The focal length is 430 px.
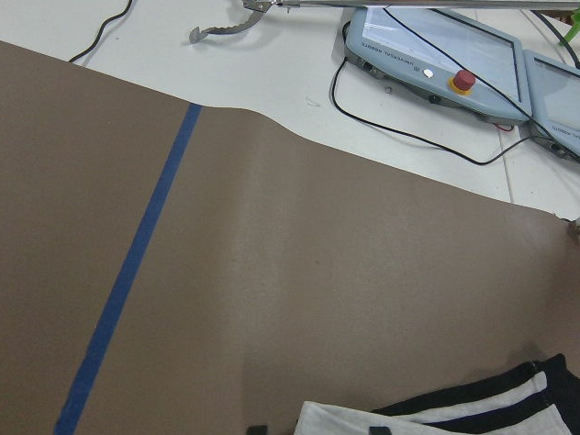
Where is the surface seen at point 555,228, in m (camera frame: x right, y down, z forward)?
(0.250, 0.011, 0.401)

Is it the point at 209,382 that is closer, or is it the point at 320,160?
the point at 209,382

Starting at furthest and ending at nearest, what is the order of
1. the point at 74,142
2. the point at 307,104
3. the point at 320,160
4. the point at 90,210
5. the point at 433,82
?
the point at 433,82
the point at 307,104
the point at 320,160
the point at 74,142
the point at 90,210

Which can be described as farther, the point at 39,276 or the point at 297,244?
the point at 297,244

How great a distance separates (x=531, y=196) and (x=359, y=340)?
0.42 metres

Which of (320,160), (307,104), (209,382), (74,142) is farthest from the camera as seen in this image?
(307,104)

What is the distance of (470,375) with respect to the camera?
0.973ft

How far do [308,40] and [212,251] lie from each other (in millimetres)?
448

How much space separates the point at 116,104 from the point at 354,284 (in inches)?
9.09

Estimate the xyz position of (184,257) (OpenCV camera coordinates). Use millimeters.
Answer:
(-70, 27, 283)

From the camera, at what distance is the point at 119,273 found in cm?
26.6

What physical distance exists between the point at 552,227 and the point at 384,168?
17.2 centimetres

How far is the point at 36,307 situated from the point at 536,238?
397mm

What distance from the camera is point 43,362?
23.0 centimetres

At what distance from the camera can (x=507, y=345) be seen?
1.045 ft

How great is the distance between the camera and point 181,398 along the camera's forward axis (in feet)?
0.78

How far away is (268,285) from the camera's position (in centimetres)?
29.0

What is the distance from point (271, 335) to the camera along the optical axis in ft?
0.89

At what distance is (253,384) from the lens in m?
0.25

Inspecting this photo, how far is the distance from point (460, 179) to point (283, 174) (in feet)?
1.04

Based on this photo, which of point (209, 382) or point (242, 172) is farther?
point (242, 172)

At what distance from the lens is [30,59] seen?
33.5 cm

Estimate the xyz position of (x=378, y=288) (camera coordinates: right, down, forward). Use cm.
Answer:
(6.5, 5.2, 31.3)
